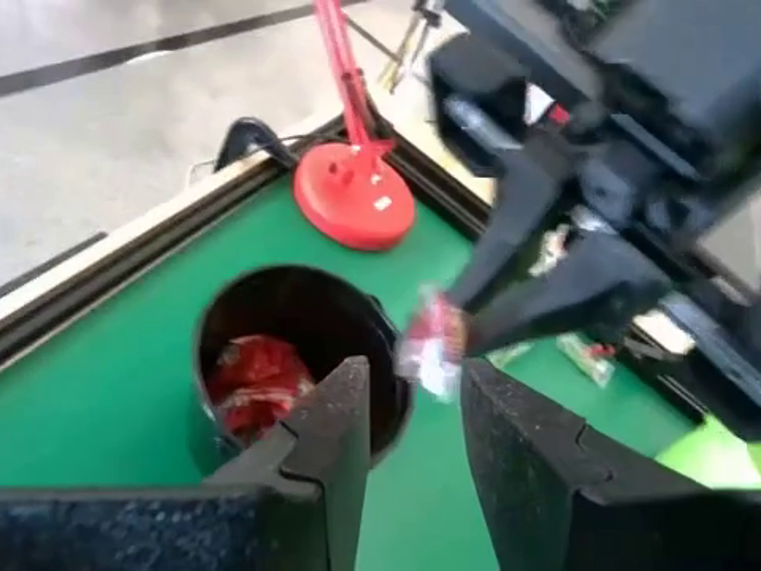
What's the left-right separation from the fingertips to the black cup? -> Left: 6.8 cm.
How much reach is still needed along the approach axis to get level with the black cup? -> Around 25.7 cm.
